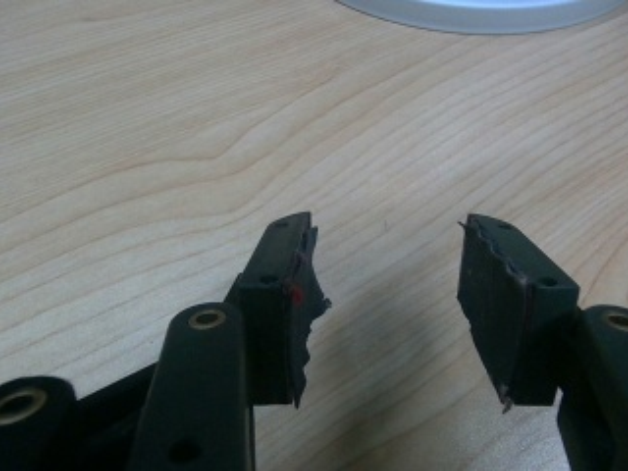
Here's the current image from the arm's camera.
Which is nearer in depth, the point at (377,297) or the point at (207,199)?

I'd say the point at (377,297).

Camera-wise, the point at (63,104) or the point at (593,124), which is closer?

The point at (593,124) is in front.

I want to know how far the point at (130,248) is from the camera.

I'd say 0.143 meters.

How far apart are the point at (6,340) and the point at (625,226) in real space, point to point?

Straight line: 0.195 meters.

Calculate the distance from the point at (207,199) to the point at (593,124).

About 0.148 meters apart.

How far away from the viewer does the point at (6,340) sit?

Around 0.130 meters.

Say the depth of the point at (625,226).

0.133 meters from the camera.

